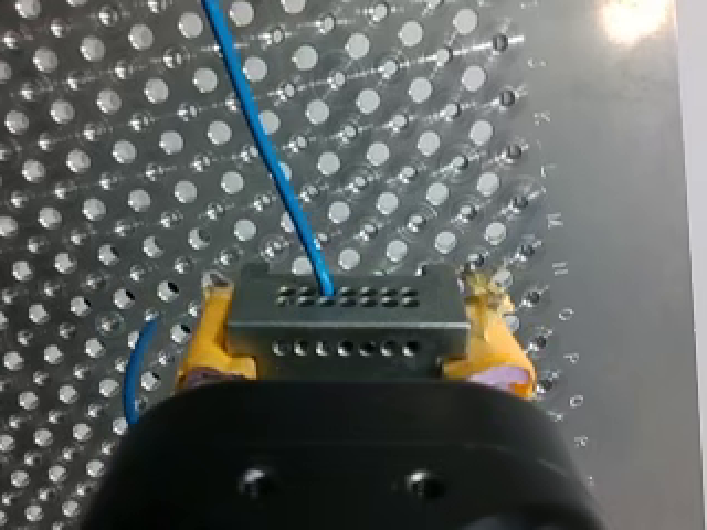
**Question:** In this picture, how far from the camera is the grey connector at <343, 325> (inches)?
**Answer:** about 4.6in

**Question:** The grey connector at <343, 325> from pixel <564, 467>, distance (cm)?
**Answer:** about 4.9cm

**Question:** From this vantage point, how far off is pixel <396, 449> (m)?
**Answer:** about 0.077m

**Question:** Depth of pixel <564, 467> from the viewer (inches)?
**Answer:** about 3.1in

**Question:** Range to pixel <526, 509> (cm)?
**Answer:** about 7.0cm

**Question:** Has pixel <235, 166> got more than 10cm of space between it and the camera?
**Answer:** yes

